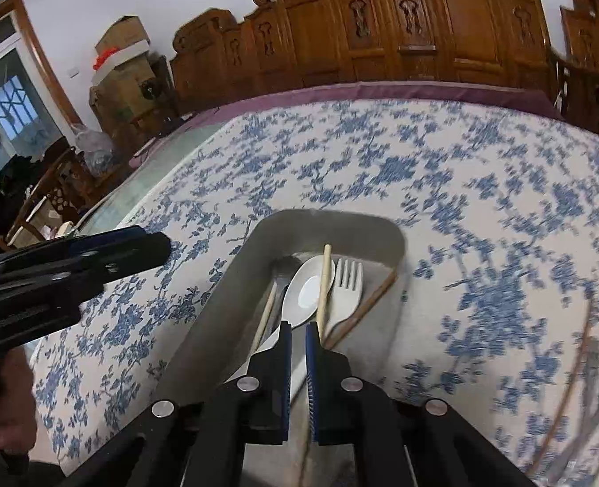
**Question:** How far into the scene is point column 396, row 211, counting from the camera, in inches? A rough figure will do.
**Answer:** 10

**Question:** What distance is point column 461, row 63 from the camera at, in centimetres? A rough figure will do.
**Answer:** 76

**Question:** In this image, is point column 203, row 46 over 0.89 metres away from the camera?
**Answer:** yes

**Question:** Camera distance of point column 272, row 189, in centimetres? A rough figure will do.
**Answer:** 36

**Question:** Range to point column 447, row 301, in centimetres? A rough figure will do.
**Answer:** 18

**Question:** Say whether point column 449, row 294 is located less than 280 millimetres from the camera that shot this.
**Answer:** yes

